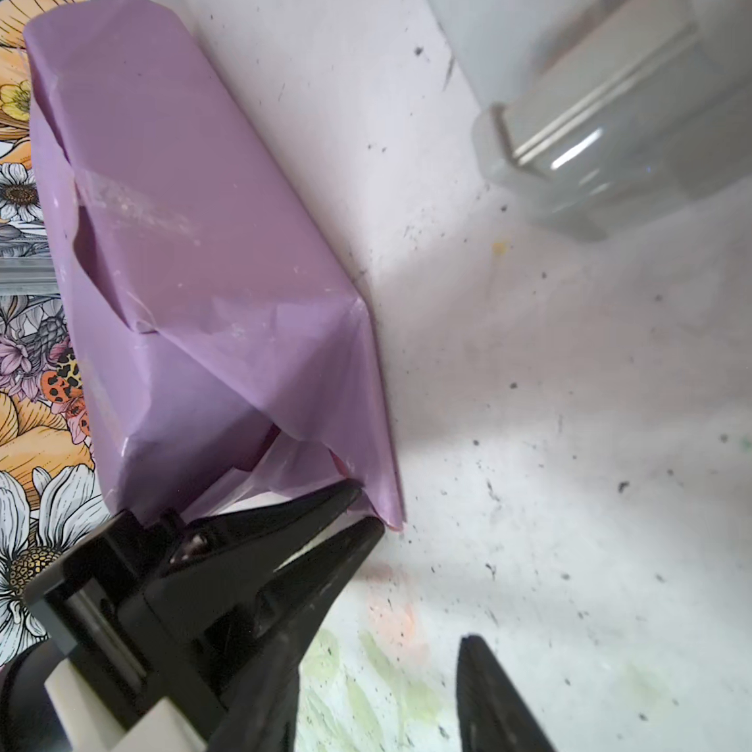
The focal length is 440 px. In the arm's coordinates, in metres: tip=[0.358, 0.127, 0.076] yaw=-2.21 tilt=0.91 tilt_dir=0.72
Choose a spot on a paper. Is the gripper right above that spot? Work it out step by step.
Paper: pixel (195, 216)
Where the gripper would land: (535, 548)
Gap right in the picture ≈ -0.105 m
Gap up in the picture ≈ 0.090 m
Picture right, in the arm's axes = (cos(yaw), sin(yaw)) = (cos(-2.21), sin(-2.21)) = (-0.597, -0.803)
Picture up, in the arm's axes = (-sin(yaw), cos(yaw)) = (0.803, -0.597)
Move = gap right × picture right + gap up × picture up = -0.105 × (-0.597, -0.803) + 0.090 × (0.803, -0.597) = (0.135, 0.031) m
Goal = tip + move = (0.358, 0.127) + (0.135, 0.031) = (0.493, 0.158) m
Length of the move = √(0.135² + 0.031²) = 0.139 m
Lined up (within 0.02 m)? 0.139 ≥ 0.02, so no
